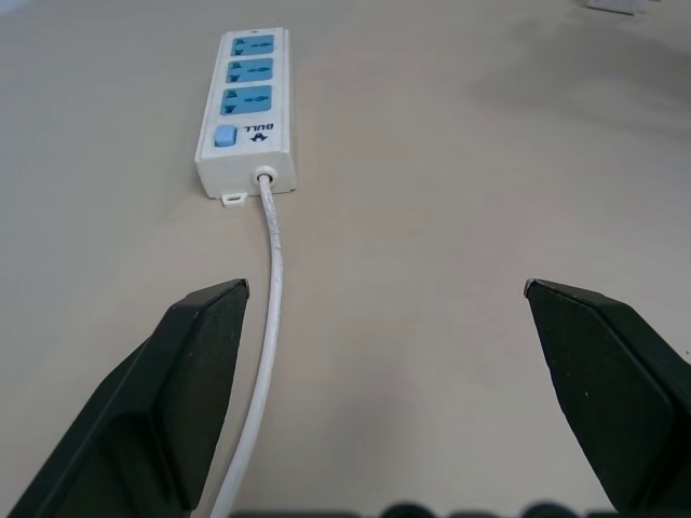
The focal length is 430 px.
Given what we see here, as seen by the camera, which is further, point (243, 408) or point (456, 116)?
point (456, 116)

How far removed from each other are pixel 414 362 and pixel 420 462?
0.043 m

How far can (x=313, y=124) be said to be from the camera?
0.305 m

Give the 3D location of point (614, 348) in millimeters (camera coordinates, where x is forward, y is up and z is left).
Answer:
(70, -15, -45)

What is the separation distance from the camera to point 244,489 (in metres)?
0.162

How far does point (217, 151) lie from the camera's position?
0.791 feet

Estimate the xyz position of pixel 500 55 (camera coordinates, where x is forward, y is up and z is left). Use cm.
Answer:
(35.5, 17.3, -13.0)

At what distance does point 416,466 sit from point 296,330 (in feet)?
0.261

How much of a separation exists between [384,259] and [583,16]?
0.351m

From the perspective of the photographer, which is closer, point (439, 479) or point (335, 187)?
point (439, 479)

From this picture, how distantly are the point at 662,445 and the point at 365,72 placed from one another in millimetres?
340

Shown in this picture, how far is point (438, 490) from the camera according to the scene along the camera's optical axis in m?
0.157

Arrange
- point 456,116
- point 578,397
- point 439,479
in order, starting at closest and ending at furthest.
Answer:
point 578,397
point 439,479
point 456,116

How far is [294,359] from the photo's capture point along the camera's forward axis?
0.194 m

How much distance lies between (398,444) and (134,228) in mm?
191

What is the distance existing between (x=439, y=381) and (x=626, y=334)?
0.122 meters

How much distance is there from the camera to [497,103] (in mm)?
312

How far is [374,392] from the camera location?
0.183 metres

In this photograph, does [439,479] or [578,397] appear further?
[439,479]

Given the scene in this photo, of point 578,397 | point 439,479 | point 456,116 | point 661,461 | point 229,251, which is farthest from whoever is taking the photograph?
point 456,116

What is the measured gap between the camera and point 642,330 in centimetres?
7.1

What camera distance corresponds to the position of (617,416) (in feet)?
0.228

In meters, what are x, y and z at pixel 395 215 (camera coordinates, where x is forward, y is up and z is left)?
(0.249, 0.026, -0.029)
